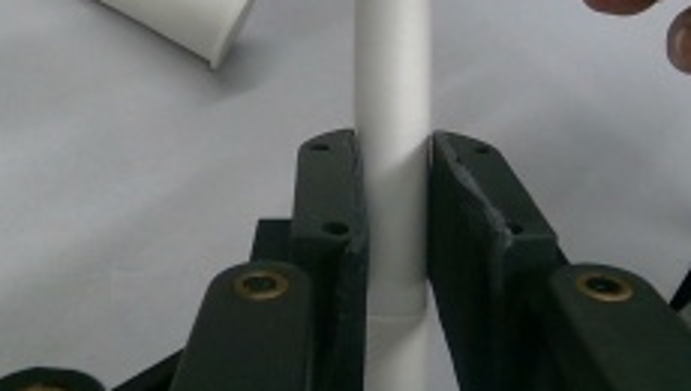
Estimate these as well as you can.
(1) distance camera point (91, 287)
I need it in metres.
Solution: Maybe 0.153 metres.
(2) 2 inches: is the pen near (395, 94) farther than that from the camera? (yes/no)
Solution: yes
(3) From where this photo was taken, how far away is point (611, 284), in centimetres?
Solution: The camera is 7.6 centimetres from point (611, 284).
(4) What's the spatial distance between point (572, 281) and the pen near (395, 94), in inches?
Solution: They're about 1.4 inches apart.
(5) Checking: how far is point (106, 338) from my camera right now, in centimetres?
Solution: It's 14.9 centimetres away.
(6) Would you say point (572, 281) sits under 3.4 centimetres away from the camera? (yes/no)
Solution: no
